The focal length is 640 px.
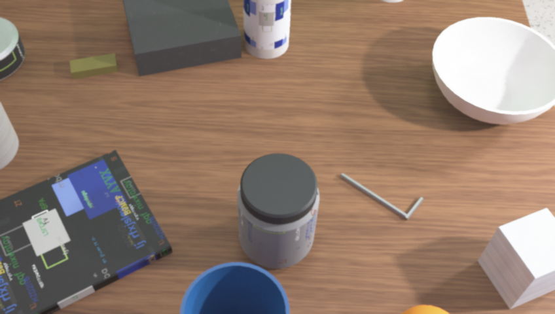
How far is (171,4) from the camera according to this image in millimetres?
763

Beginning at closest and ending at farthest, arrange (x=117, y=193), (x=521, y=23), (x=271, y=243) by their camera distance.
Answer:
(x=271, y=243), (x=117, y=193), (x=521, y=23)

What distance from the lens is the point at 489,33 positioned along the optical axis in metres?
0.75

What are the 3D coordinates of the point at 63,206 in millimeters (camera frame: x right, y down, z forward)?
(-210, 48, 623)

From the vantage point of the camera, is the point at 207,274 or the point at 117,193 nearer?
the point at 207,274

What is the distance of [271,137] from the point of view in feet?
2.28

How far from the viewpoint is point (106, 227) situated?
610mm

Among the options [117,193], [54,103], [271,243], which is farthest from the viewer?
[54,103]

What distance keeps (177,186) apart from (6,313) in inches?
7.77

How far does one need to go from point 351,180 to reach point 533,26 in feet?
4.95

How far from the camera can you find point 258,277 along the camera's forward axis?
1.688 feet

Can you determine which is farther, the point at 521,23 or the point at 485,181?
the point at 521,23

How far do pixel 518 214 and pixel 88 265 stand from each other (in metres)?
0.42

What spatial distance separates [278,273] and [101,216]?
18.0 cm

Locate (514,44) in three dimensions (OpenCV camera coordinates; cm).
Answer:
(27.8, -13.3, 74.7)

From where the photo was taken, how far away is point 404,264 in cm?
60.9

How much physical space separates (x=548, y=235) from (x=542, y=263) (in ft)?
0.10

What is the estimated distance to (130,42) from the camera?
0.78 metres

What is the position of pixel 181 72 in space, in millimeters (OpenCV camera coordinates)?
(-113, -100, 750)

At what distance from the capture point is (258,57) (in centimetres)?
76.7

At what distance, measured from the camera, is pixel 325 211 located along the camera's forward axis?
64.2 centimetres

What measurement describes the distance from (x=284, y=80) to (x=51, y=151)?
0.890 feet
